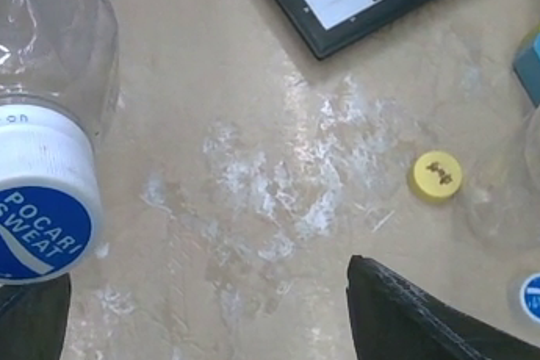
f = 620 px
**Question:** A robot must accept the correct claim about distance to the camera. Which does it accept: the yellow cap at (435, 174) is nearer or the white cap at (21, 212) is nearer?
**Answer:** The white cap is nearer.

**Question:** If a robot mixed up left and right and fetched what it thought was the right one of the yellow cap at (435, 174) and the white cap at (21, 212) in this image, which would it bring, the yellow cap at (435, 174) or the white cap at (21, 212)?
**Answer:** The white cap.

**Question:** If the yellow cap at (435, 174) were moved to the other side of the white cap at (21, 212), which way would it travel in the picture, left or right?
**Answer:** Left.

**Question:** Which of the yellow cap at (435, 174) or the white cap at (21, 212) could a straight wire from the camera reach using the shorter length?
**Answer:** The white cap.

